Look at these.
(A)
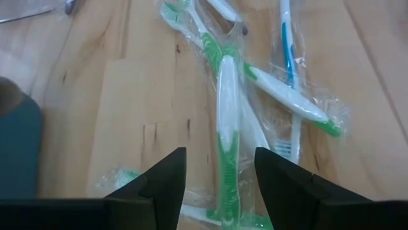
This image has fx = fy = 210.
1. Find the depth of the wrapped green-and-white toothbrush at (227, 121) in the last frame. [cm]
12.5 cm
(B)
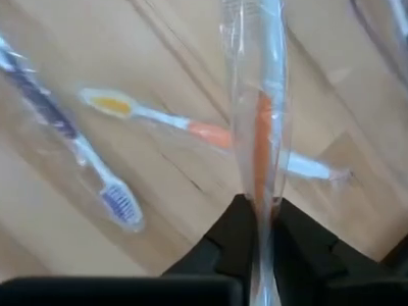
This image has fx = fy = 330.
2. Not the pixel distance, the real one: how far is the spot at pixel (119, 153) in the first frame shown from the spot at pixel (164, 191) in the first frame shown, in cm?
11.2 cm
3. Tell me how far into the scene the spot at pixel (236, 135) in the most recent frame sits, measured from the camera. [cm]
22.5 cm
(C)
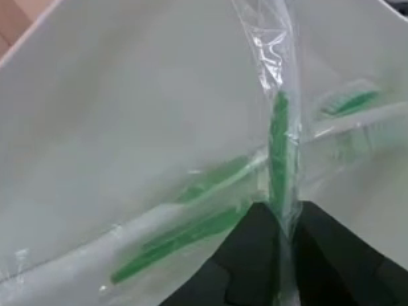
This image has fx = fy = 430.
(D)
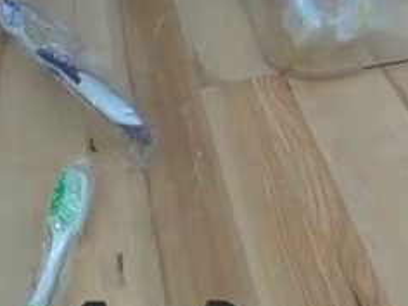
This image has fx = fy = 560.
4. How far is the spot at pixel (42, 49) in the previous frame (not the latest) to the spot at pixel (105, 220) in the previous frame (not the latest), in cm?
6.4 cm
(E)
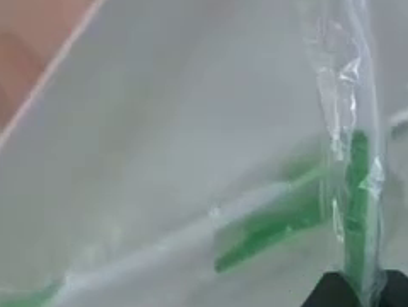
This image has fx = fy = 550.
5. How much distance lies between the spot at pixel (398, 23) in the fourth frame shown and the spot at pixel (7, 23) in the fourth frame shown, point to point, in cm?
23.7 cm
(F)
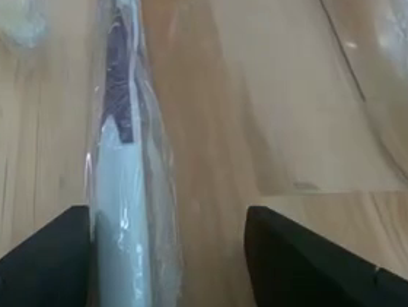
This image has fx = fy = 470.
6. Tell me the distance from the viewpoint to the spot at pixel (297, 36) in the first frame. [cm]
16.9 cm
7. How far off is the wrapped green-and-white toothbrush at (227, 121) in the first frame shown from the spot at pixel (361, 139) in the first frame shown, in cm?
8.8 cm
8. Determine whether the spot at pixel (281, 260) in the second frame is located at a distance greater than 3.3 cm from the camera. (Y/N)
Y
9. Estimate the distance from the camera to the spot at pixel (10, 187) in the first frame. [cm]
14.1 cm
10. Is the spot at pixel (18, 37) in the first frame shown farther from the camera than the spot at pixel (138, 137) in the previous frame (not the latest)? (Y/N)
Y
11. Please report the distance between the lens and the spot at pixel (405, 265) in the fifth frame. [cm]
16.8 cm
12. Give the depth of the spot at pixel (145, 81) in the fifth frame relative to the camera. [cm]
18.5 cm
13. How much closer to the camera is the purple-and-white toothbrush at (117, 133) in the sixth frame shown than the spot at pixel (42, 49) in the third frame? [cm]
4.0 cm
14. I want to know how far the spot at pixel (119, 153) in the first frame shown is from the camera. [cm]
16.1 cm
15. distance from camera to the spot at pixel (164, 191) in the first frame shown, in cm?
6.4 cm
